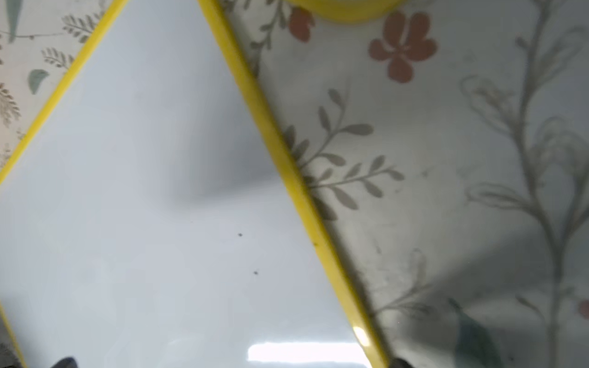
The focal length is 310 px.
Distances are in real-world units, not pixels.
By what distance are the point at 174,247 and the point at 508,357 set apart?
0.127 metres

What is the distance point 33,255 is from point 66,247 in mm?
49

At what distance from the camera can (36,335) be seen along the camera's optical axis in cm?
21.6

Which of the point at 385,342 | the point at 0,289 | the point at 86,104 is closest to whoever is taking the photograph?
the point at 385,342

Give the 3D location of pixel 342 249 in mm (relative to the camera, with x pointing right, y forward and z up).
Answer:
(16, 114, -22)

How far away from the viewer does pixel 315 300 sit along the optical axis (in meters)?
0.120

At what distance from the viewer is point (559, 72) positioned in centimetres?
8.8

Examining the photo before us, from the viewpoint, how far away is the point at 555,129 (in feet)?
0.296

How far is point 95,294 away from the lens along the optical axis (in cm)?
17.4

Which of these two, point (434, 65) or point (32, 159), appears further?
point (32, 159)

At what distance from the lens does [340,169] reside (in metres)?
0.109

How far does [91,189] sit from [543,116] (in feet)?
0.621

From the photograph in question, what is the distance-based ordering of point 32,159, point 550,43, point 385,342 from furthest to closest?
point 32,159 > point 385,342 > point 550,43

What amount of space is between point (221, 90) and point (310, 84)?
0.117 ft

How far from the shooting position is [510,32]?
0.295 feet

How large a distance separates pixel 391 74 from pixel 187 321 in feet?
0.439

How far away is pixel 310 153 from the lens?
4.41 inches

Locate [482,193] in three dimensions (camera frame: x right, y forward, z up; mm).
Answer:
(50, 97, -3)

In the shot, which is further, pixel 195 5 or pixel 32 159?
pixel 32 159

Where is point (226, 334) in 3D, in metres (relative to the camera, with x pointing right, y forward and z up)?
(-0.033, 0.139, -0.066)

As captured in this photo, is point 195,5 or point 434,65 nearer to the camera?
point 434,65

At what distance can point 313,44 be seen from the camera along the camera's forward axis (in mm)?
106

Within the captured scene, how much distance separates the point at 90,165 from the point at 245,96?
10.5 centimetres
